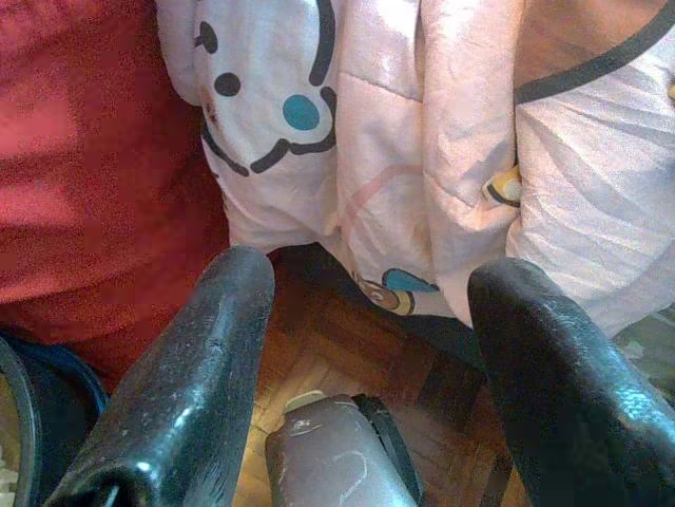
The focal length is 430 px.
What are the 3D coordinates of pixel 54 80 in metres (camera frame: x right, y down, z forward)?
(-0.185, -0.114, 0.277)

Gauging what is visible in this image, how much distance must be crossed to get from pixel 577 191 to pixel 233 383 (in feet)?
0.571

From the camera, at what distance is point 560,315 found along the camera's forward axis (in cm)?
7.1

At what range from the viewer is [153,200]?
1.214 feet

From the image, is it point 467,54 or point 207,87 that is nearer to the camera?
point 467,54

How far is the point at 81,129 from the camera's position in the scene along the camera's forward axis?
301 millimetres

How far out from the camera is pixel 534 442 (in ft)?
0.237

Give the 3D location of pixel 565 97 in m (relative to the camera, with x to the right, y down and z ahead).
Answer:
(0.096, -0.066, 0.175)

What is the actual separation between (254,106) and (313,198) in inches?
3.19

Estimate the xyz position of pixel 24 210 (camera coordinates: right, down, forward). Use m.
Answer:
(-0.220, -0.031, 0.299)

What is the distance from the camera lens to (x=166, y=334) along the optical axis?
0.223 ft

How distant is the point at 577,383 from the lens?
0.061 m

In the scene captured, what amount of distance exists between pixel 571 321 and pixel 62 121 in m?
0.334

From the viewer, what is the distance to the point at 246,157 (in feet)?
0.999

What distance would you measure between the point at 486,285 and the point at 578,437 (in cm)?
3.9

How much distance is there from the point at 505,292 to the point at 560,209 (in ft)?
0.404

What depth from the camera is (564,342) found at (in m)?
0.066

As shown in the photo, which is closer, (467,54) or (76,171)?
(467,54)

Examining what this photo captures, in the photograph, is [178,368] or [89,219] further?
[89,219]

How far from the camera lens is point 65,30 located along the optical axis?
0.264 m

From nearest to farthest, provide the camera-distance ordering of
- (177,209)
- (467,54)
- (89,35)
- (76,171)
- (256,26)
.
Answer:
(467,54) < (256,26) < (89,35) < (76,171) < (177,209)

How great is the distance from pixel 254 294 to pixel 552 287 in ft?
0.190

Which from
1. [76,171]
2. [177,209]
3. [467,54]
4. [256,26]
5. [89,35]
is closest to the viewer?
[467,54]
